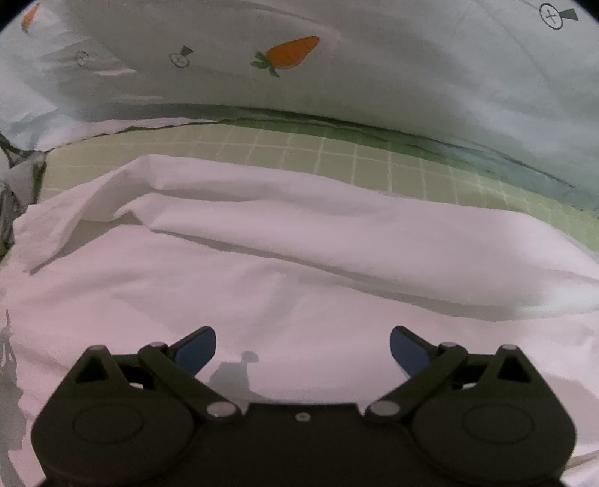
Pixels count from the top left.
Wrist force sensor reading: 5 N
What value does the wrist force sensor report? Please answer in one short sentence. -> The wrist force sensor reports 5 N.
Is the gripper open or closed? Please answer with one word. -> Open
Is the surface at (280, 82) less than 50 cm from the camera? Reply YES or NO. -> YES.
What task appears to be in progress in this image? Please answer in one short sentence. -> The gripper appears to be being used to handle or arrange bedding.
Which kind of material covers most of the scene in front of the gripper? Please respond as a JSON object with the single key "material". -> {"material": "fabric"}
